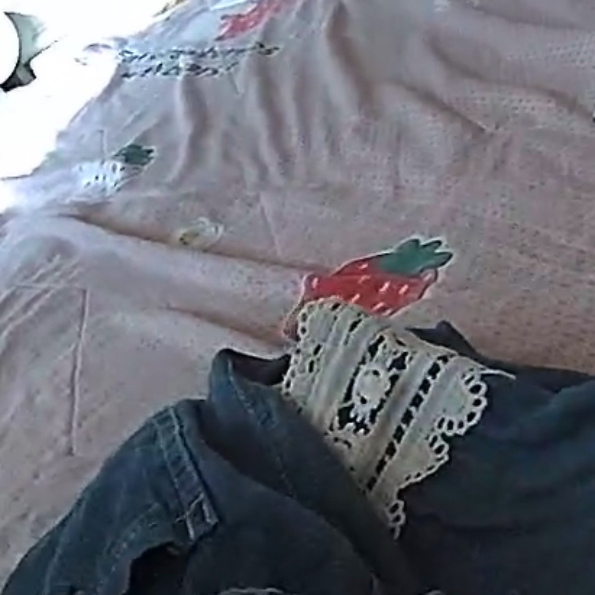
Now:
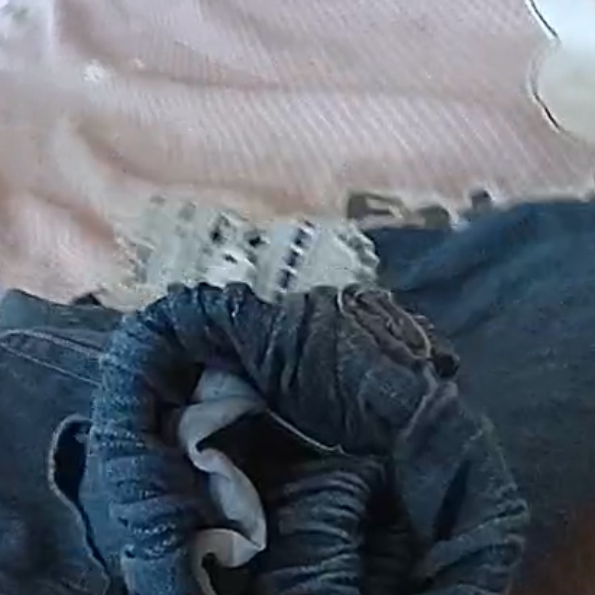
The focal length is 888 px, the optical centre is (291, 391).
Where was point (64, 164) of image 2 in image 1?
[414, 64]
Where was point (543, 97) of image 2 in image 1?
out of view
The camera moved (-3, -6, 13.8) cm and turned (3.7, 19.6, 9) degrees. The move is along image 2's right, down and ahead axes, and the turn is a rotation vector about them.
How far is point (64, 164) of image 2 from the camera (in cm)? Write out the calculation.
Match in image 1: (414, 64)
Lens distortion: too large to triangulate
Depth by eye ≈ 36.4 cm
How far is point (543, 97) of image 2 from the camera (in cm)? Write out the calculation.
Match in image 1: out of view, so can't triangulate
Depth by eye ≈ 27.4 cm
